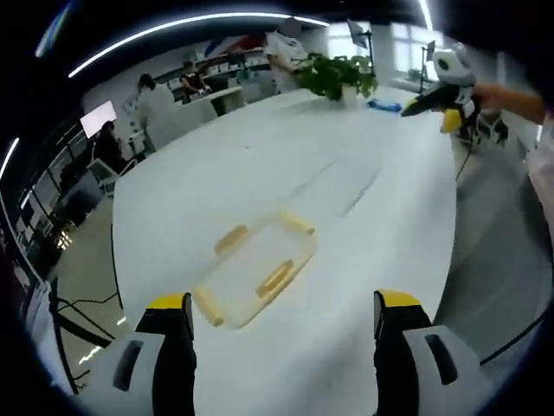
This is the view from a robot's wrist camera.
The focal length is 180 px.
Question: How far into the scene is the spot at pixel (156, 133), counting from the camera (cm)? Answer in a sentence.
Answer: Its depth is about 78.4cm.

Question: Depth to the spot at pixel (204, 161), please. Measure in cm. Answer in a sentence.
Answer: It's roughly 54.0cm from the lens.

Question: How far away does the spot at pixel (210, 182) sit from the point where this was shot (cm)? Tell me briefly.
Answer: Roughly 43.9cm from the viewpoint.

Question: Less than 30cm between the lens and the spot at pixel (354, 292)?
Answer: Yes

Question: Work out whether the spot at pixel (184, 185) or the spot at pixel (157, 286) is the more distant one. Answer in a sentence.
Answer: That would be the spot at pixel (184, 185).

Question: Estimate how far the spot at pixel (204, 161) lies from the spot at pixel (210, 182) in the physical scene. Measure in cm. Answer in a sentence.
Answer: My estimate is 14.7cm.

